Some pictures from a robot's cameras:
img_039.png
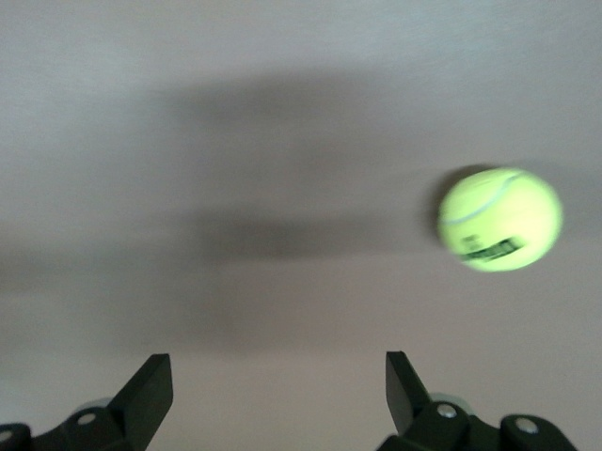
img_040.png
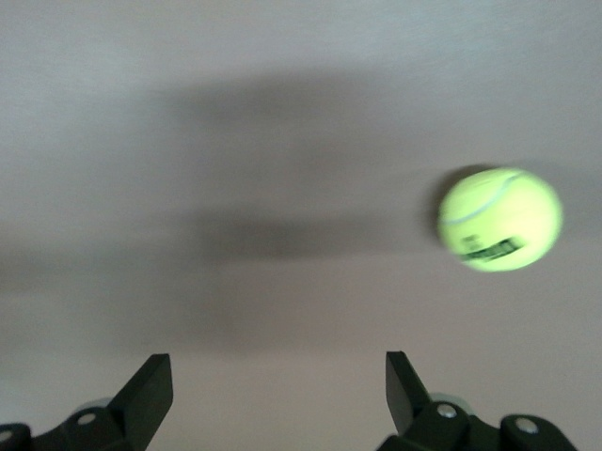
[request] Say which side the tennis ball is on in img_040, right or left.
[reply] right
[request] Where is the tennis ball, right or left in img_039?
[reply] right
